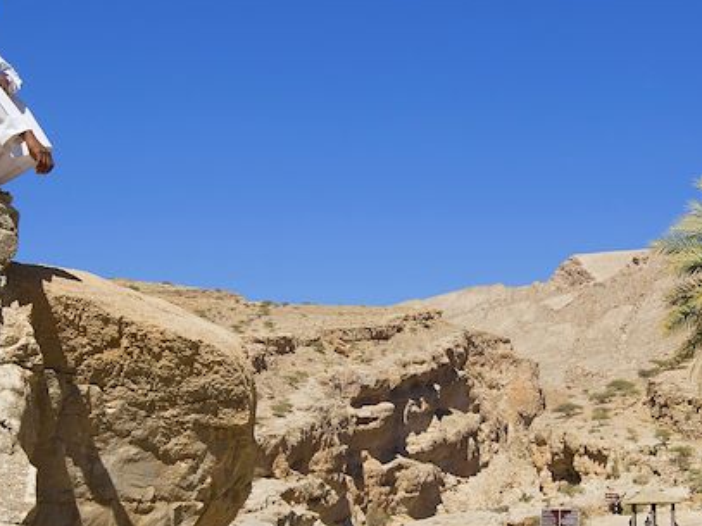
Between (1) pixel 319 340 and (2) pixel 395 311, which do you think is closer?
(1) pixel 319 340

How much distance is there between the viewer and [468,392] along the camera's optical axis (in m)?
43.8

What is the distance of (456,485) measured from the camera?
135ft

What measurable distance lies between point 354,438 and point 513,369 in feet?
35.3

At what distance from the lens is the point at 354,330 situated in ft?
142

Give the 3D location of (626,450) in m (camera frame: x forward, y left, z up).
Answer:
(40.50, -8.06, -5.49)

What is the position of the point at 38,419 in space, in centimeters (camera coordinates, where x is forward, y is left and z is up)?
(582, 128, -65)

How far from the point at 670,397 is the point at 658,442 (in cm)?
264

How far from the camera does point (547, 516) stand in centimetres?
3353

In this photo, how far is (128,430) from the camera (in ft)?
20.7

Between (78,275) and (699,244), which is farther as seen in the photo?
(699,244)

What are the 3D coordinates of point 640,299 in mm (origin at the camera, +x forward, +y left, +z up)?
(71160, -14873, -1863)

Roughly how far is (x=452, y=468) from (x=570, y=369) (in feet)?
69.1

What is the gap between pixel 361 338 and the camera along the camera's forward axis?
4332cm

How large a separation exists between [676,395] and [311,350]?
11.5 meters

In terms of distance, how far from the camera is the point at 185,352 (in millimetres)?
6339

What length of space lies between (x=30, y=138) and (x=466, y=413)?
38238 millimetres

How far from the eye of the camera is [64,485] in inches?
237

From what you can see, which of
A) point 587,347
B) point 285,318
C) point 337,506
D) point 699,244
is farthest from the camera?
point 587,347

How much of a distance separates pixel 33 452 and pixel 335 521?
30.6m

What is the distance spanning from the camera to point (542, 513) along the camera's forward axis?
3382 centimetres

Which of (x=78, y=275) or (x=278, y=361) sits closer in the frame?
(x=78, y=275)

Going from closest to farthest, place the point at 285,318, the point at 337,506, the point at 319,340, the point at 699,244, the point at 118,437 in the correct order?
1. the point at 118,437
2. the point at 699,244
3. the point at 337,506
4. the point at 319,340
5. the point at 285,318
